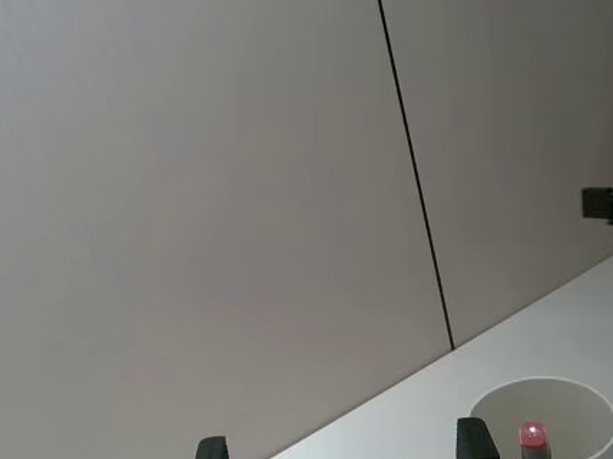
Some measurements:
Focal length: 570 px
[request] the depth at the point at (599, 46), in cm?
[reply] around 64 cm
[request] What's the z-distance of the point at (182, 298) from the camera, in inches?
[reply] around 18 in
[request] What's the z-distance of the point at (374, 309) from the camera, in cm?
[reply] around 55 cm
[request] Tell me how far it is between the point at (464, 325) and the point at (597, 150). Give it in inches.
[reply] around 11 in
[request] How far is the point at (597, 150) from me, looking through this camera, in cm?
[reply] around 67 cm
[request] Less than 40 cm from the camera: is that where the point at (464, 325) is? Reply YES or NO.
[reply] NO
